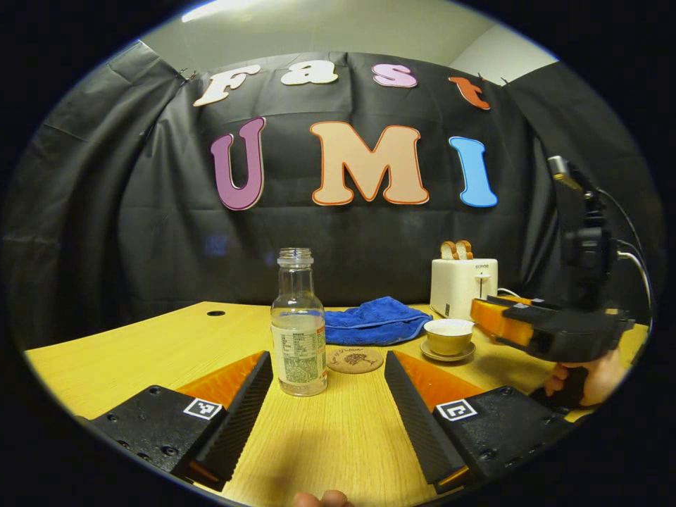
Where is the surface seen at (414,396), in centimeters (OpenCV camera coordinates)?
(3.9, 8.1, 8.6)

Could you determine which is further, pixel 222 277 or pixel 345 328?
pixel 222 277

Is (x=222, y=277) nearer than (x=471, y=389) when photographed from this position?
No

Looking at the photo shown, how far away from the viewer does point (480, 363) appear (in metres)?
0.279

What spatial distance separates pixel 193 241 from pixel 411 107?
1016 millimetres

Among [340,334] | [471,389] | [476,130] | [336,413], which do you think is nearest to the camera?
[471,389]

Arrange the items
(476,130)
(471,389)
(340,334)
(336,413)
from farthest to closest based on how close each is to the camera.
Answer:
(476,130), (340,334), (336,413), (471,389)

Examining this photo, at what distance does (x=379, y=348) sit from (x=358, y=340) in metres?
0.044

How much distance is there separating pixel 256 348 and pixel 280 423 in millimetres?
232

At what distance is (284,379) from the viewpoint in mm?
243

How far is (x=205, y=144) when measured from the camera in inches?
27.48

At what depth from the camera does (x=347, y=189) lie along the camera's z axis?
681 millimetres

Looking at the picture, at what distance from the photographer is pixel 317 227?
27.60 inches

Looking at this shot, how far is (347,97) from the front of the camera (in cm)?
67.9

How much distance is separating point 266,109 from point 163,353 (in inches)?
37.76

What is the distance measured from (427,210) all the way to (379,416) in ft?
2.172

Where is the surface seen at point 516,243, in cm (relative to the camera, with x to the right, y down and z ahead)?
(68.9, -4.8, 66.8)

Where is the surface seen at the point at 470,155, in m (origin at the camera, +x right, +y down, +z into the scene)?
(0.497, -0.412, 0.659)

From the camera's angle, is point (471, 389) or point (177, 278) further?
point (177, 278)

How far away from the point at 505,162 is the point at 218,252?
3.888 feet

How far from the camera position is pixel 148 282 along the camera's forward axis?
2.219ft

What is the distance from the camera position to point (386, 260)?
70.3 cm

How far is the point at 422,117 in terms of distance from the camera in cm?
66.9
